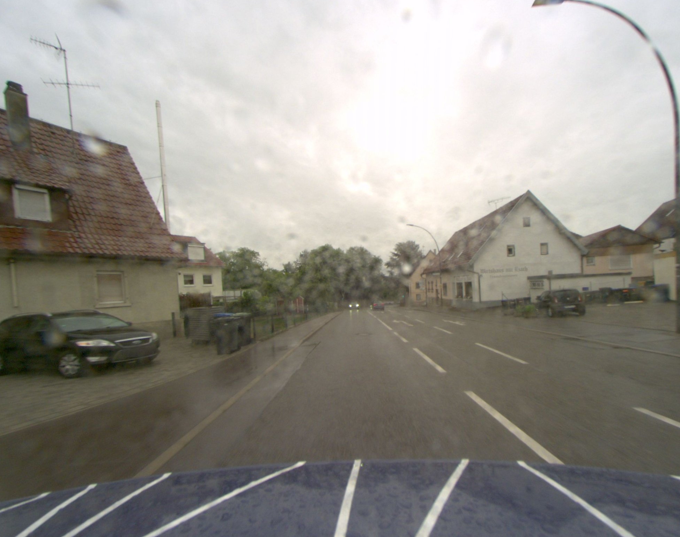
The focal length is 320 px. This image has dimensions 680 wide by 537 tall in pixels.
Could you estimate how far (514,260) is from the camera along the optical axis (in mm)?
28273

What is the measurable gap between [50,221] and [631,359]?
1818 cm

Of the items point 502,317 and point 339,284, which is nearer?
point 502,317

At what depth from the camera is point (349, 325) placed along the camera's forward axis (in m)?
19.0

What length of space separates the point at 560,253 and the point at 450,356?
2644 cm

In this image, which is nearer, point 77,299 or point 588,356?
point 588,356

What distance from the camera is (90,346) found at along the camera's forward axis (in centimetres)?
703

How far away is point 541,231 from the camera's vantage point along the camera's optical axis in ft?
92.8

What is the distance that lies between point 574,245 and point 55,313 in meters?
35.4

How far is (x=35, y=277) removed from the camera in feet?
35.8

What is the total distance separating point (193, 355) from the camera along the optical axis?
9830mm

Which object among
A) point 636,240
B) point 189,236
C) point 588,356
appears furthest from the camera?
point 189,236

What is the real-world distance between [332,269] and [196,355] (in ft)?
231

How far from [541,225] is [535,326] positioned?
18.6 metres

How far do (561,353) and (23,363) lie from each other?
1318cm

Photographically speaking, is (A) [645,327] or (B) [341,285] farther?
(B) [341,285]

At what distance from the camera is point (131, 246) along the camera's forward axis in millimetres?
13351

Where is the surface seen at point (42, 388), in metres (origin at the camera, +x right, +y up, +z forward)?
(-6.18, -2.54, 6.81)

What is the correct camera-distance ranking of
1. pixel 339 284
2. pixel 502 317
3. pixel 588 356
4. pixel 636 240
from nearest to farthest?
pixel 588 356
pixel 502 317
pixel 636 240
pixel 339 284

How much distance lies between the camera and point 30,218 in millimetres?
11569

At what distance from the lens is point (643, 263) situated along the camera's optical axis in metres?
26.5

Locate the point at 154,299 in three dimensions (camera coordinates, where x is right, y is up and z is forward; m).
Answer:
(-7.65, -1.34, 13.65)

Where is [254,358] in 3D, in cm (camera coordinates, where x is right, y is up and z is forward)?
(-237, -259, 894)
